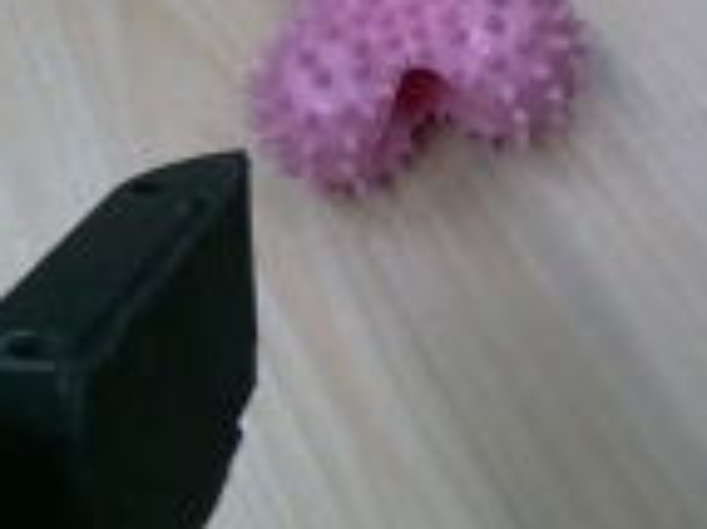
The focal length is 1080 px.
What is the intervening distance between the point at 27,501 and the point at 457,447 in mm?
116

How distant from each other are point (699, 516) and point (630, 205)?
53 mm

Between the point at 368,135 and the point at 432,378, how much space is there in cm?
4.3

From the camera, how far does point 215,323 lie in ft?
0.295

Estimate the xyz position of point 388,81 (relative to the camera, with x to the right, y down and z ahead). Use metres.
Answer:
(0.006, -0.030, 0.175)

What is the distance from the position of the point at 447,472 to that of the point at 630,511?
0.030 meters

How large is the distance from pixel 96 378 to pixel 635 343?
12.6 cm

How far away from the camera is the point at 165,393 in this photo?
0.081m

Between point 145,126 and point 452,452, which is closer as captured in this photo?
point 452,452

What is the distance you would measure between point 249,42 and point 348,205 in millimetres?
41

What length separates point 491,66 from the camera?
170 mm

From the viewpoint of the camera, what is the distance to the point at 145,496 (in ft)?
0.257

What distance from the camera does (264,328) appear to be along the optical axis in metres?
0.194

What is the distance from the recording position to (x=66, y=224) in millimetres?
209

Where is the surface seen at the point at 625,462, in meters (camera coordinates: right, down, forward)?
(0.044, 0.032, 0.174)

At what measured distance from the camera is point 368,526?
0.180 metres

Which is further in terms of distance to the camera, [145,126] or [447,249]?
[145,126]

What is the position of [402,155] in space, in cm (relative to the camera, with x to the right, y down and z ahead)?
(0.9, -2.0, 19.3)

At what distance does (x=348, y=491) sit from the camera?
0.183m

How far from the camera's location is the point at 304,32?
0.179m
